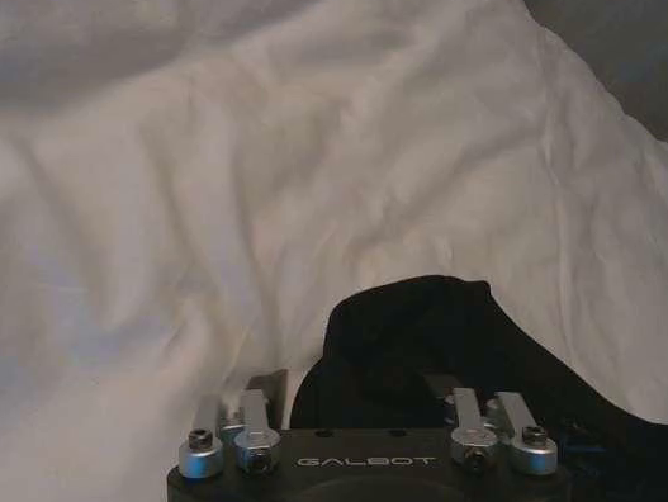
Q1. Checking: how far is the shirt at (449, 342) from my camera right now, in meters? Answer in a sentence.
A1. The range from the camera to the shirt at (449, 342) is 0.248 meters.

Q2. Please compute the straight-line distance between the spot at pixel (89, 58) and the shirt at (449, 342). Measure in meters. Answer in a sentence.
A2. The actual distance between the spot at pixel (89, 58) and the shirt at (449, 342) is close to 0.217 meters.

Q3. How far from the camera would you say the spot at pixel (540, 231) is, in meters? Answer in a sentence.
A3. Relative to the camera, the spot at pixel (540, 231) sits at a depth of 0.425 meters.

